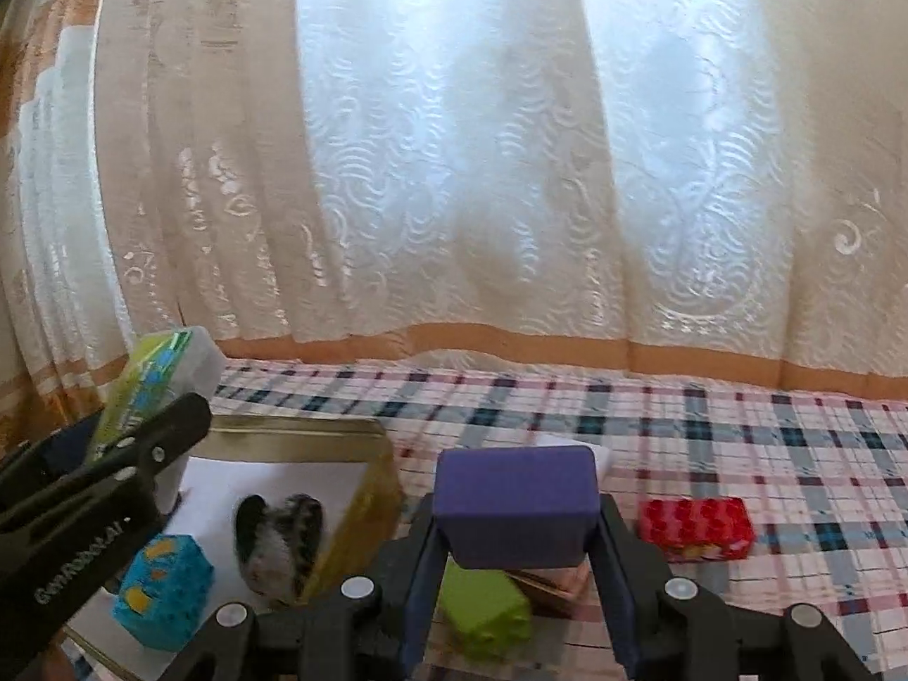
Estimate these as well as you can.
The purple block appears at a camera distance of 9.6 centimetres.
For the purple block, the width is 3.8 centimetres.
